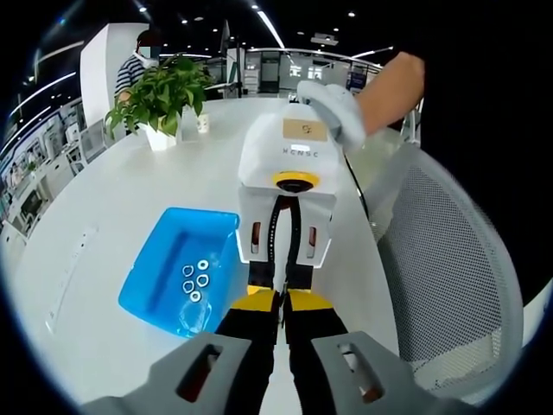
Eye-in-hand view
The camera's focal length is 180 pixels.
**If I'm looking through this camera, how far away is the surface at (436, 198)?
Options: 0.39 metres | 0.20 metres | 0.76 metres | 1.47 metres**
0.20 metres

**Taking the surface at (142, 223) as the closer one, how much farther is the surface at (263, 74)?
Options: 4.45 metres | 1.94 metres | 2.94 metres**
4.45 metres

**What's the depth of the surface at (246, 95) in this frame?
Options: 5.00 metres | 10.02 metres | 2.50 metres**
5.00 metres

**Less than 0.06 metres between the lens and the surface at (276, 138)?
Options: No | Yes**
No

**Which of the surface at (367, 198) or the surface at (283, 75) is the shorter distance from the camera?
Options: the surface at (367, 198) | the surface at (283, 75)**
the surface at (367, 198)

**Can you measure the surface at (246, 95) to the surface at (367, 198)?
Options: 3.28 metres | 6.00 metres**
6.00 metres

